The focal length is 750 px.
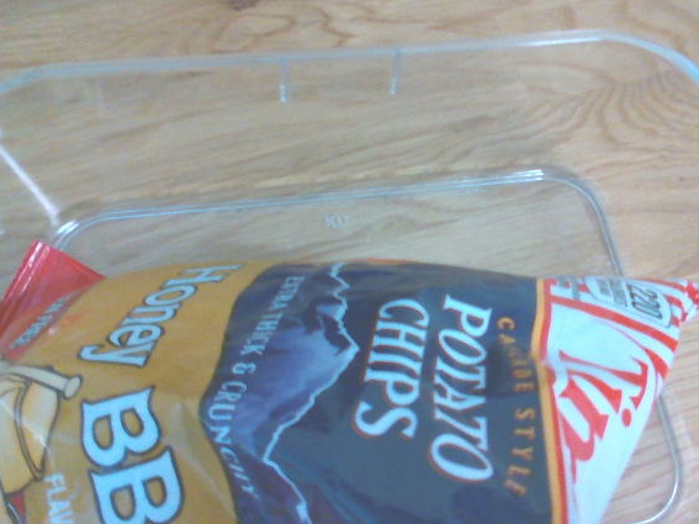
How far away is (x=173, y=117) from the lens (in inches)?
13.09

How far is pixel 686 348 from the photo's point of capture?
0.306 meters

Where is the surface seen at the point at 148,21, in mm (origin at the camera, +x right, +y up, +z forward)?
(-93, 112, 353)

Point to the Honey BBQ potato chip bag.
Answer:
(392, 398)

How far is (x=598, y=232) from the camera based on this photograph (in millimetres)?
324

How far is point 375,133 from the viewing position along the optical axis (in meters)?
0.337

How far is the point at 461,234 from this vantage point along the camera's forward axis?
1.047 ft

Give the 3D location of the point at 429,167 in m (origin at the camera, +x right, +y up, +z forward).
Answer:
(0.036, 0.042, 0.332)

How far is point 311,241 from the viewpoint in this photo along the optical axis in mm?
313

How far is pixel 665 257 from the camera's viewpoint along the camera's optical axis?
32.2 cm

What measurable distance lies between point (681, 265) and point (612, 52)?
11.4 centimetres

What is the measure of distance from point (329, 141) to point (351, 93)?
2.8 centimetres

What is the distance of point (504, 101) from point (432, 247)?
0.280ft

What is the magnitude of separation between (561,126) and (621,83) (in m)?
0.041

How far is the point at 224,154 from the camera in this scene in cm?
32.7
